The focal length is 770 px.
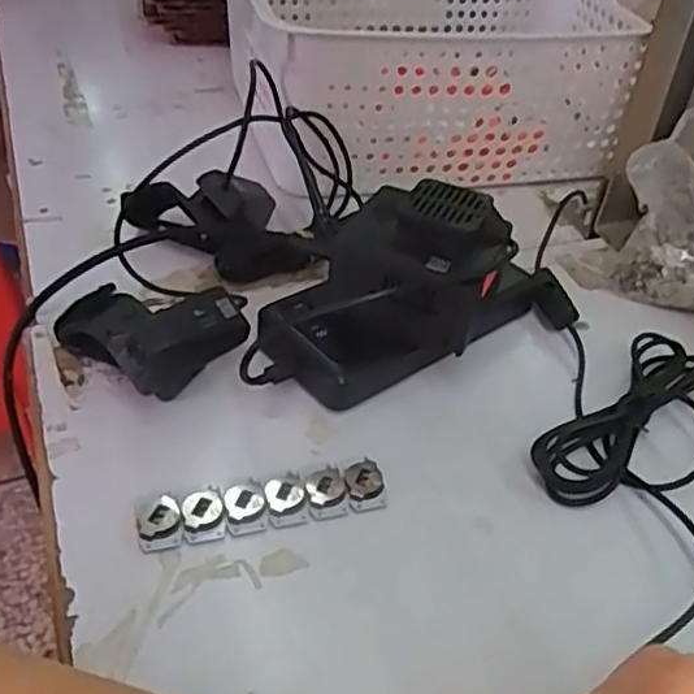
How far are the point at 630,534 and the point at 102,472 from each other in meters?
0.238

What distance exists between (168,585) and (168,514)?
0.030 metres

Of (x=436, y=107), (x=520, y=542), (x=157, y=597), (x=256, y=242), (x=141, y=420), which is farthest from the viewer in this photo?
(x=436, y=107)

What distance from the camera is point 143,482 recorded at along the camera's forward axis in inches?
13.69

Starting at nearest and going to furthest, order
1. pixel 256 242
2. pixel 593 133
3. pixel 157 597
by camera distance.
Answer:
pixel 157 597
pixel 256 242
pixel 593 133

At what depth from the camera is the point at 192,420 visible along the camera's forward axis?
0.381 m

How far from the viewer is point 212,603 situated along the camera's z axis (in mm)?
302

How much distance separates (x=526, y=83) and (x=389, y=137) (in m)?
0.100

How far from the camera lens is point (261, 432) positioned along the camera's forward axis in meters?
0.375

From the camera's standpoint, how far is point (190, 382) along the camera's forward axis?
39.0 cm

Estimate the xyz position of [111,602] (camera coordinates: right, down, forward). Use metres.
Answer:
(-0.091, 0.098, 0.298)

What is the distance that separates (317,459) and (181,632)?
0.100 meters

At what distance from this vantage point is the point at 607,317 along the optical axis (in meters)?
0.471

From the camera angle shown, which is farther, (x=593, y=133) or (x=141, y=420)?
(x=593, y=133)

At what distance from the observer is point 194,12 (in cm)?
73.5

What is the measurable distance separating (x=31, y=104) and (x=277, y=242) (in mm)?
348

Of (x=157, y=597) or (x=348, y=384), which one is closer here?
(x=157, y=597)

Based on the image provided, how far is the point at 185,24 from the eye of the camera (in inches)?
29.55

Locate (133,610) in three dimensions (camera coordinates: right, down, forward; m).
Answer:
(-0.082, 0.101, 0.297)

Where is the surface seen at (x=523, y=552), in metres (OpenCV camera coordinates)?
(0.076, 0.089, 0.336)

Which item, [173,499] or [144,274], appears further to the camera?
[144,274]

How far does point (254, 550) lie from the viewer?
0.320 m

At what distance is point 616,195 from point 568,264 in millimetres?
63
